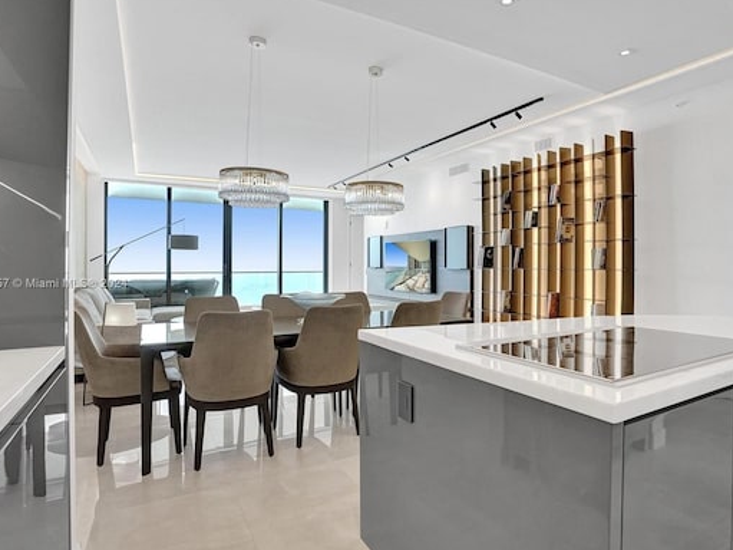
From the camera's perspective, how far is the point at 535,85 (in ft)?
12.6

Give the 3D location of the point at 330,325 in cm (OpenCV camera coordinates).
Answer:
(-23, 33, 303)

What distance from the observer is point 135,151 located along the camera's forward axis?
252 inches

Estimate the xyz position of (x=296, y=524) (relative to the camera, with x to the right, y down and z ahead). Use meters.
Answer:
(-0.32, 1.15, 2.11)

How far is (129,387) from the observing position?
2.87m

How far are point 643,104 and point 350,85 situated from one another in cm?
279

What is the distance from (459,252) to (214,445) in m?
4.35

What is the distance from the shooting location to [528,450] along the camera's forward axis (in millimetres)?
1066

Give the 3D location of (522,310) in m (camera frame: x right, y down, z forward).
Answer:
(1.93, 0.44, 5.46)

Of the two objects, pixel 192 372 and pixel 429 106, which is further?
pixel 429 106

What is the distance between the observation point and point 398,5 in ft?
8.42

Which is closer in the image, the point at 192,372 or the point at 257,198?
the point at 192,372

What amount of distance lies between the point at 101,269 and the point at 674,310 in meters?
8.03

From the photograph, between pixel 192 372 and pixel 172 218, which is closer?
pixel 192 372

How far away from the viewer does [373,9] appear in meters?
2.62

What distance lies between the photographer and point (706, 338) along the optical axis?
1.55m

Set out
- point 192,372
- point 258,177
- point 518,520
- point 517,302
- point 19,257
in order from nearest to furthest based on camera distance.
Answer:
point 518,520, point 19,257, point 192,372, point 258,177, point 517,302

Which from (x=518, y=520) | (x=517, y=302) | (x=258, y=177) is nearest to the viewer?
(x=518, y=520)

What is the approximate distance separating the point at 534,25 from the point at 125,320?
163 inches

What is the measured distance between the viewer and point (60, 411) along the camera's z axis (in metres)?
1.47

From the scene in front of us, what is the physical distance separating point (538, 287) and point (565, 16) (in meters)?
3.24

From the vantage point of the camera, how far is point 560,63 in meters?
3.28

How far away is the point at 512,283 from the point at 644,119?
7.44 ft
